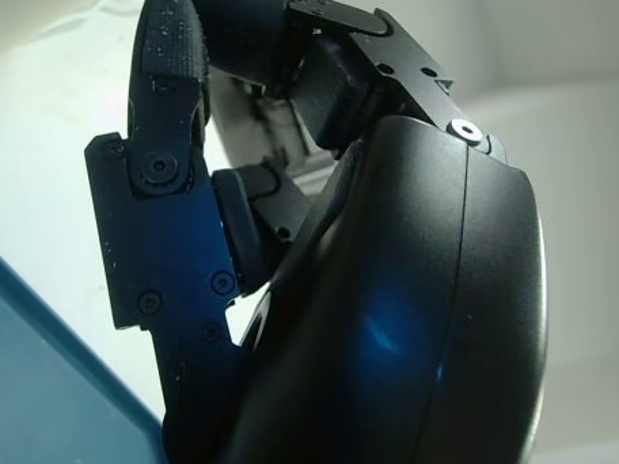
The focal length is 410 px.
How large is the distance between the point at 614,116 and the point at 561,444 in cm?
228.6

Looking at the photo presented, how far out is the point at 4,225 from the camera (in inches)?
8.53

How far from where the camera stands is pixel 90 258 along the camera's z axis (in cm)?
27.5

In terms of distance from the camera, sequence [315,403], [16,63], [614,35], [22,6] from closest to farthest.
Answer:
[315,403] < [22,6] < [16,63] < [614,35]

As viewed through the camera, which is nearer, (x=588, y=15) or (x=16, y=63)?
(x=16, y=63)

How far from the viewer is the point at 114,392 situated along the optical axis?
253mm

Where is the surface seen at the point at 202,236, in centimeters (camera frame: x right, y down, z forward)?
(-1.9, 0.1, 7.2)

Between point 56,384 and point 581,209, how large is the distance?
142.25 inches

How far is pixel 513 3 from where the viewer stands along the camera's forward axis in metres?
2.97

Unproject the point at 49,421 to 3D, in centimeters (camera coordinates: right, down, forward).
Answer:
(-14.0, 10.3, 21.0)

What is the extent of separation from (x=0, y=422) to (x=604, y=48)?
3.53 meters

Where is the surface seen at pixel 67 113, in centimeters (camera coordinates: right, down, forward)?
(-18.7, -9.2, 29.2)

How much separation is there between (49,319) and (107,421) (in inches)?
3.00

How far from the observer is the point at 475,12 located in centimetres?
306.5

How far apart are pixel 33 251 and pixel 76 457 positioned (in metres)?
0.12

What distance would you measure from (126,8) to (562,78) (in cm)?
333.5

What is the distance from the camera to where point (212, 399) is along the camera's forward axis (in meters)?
0.07

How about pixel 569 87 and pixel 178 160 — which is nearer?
pixel 178 160

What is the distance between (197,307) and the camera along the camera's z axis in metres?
0.07

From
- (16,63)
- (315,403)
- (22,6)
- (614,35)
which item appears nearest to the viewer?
(315,403)

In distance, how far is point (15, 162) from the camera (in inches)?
9.26

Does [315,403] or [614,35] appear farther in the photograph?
[614,35]

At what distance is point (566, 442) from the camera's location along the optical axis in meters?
3.15
